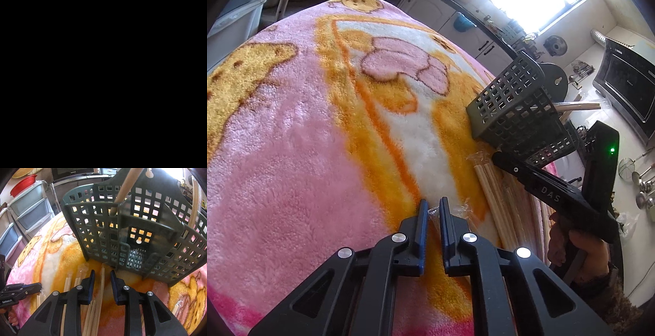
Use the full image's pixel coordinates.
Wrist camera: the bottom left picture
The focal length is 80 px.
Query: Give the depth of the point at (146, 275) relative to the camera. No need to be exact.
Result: 0.10 metres
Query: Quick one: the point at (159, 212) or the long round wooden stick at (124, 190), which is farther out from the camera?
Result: The point at (159, 212)
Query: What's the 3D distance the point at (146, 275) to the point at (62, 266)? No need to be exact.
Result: 0.15 metres
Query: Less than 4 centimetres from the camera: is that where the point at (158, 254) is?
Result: No
